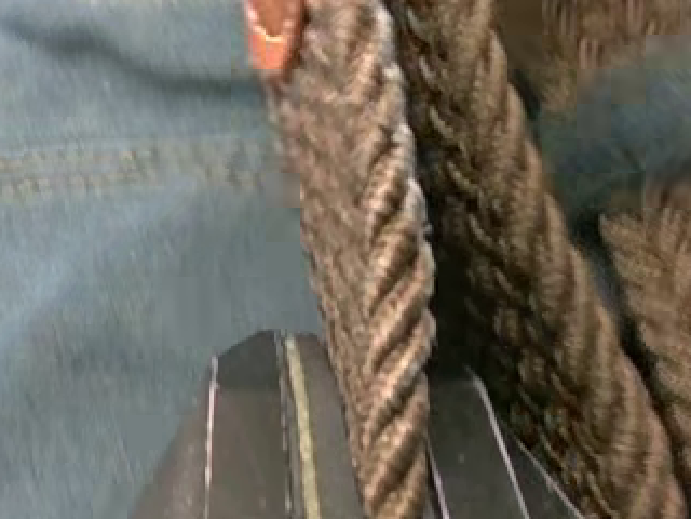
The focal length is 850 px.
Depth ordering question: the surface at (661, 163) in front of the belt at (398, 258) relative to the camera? no
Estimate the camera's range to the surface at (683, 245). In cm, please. 9.5 centimetres
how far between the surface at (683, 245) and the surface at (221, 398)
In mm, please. 55 millimetres
